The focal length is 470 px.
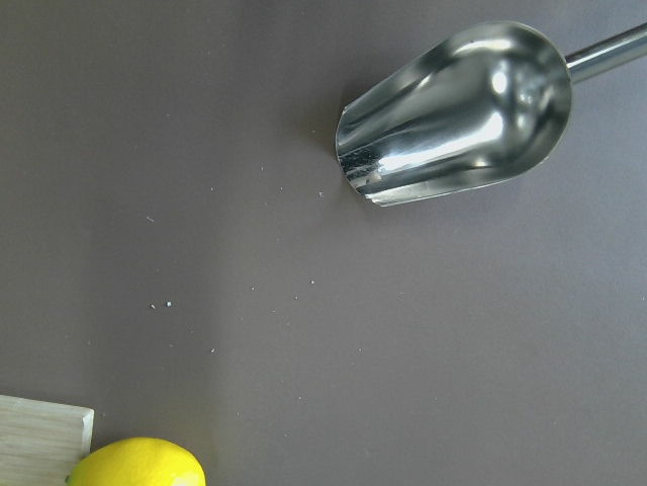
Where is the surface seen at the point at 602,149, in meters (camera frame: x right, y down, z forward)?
(0.204, -0.068, 0.343)

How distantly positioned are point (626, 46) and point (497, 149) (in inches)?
3.89

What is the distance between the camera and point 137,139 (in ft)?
1.047

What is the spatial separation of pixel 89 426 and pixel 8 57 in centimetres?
26.1

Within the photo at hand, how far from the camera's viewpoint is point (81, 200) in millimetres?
321

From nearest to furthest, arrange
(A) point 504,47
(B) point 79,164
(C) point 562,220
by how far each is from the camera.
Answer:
(A) point 504,47
(B) point 79,164
(C) point 562,220

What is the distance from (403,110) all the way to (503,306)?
0.164 metres

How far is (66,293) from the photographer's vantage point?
32.8 cm

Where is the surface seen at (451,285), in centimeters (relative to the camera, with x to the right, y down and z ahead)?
(9.4, 3.2, 34.7)

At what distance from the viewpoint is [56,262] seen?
0.325m

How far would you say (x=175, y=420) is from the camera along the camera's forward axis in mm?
345

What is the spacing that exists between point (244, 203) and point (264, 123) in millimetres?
57

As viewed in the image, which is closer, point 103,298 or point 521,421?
point 103,298

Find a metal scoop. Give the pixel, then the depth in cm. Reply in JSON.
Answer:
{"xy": [455, 112], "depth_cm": 30.6}

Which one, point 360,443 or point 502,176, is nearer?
point 502,176

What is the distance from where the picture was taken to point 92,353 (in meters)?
0.335

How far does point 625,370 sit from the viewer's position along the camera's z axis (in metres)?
0.366

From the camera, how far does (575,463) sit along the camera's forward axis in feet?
1.222
